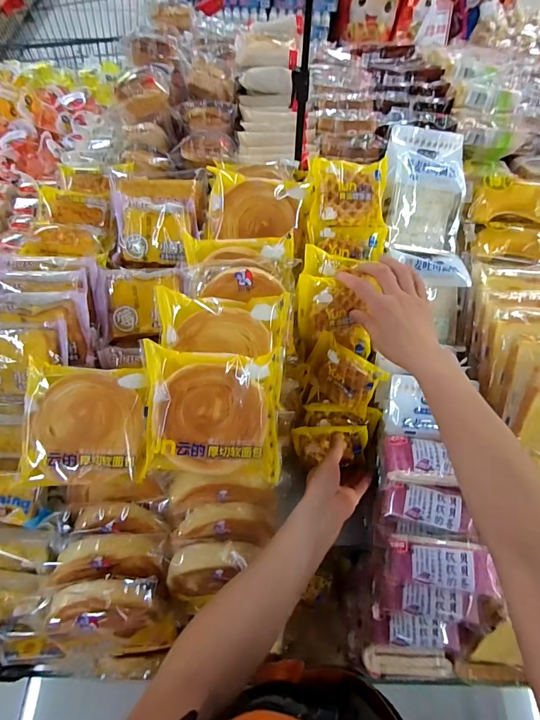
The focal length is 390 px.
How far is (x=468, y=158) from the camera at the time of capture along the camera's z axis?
0.65 m

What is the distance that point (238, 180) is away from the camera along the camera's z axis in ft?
1.78

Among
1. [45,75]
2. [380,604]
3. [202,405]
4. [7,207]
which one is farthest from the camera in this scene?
[45,75]

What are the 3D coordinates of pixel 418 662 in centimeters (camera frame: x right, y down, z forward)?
(19.5, 39.5, 51.6)

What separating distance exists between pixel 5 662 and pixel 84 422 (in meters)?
0.33

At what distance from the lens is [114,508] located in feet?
1.57

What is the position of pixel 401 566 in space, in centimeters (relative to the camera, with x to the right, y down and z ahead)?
(16.0, 25.1, 47.7)

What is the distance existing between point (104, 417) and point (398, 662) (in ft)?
1.62

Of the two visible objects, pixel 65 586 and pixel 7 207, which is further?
pixel 7 207

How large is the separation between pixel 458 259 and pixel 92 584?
63.3 cm

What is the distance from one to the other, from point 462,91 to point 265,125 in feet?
1.09

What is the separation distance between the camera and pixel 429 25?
6.532 ft

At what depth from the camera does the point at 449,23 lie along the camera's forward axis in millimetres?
1978

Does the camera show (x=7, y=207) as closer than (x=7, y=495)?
No

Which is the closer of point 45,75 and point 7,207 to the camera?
point 7,207

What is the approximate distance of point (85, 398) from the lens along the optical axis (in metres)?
0.46

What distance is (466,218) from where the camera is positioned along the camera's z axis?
1.901 feet

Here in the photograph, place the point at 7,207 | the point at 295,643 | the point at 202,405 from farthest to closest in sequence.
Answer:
the point at 7,207
the point at 295,643
the point at 202,405

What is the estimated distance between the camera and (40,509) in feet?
1.57

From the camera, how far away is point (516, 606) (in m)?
0.28

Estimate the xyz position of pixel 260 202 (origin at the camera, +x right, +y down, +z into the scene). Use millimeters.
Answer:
(-14, -228, 554)

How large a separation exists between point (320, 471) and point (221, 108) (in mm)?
626

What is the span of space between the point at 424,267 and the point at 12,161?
78.5 centimetres
